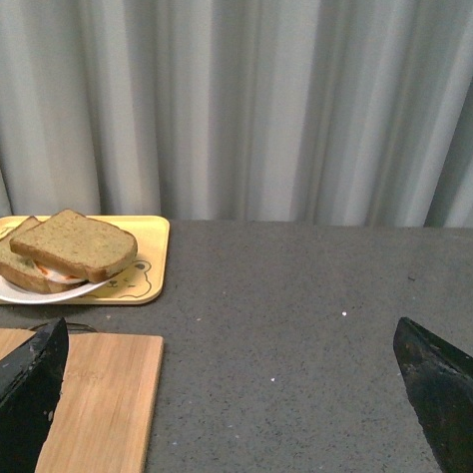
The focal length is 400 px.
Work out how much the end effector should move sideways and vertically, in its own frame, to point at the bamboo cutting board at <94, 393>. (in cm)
10.0cm left, 24.8cm down
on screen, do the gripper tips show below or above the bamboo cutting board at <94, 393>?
above
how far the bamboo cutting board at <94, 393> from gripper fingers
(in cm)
32.1cm
